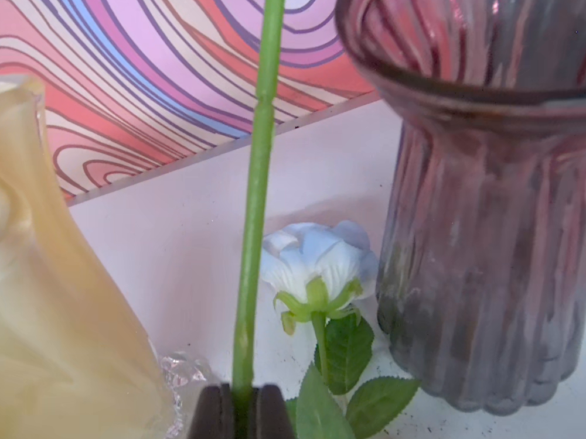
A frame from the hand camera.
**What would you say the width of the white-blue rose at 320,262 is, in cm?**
7.2 cm

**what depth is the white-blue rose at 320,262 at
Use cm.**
25.4 cm

